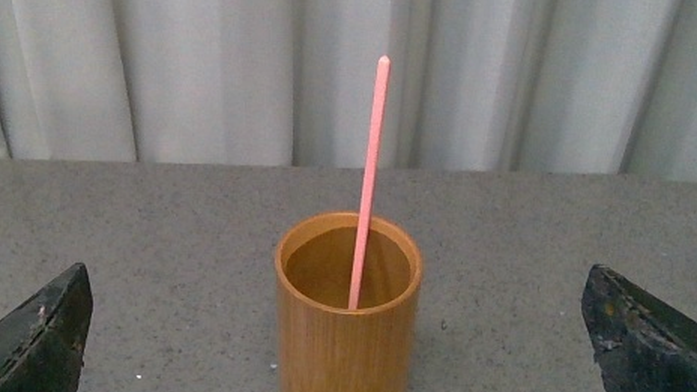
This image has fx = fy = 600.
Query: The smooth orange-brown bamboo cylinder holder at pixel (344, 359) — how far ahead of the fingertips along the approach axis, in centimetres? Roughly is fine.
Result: 14 centimetres.
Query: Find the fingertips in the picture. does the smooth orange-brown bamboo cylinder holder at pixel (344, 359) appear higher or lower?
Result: Lower.
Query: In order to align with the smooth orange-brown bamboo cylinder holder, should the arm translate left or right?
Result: Right.
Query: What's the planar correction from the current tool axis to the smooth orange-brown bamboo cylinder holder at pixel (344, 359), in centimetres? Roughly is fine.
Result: 3 centimetres right, 19 centimetres down.
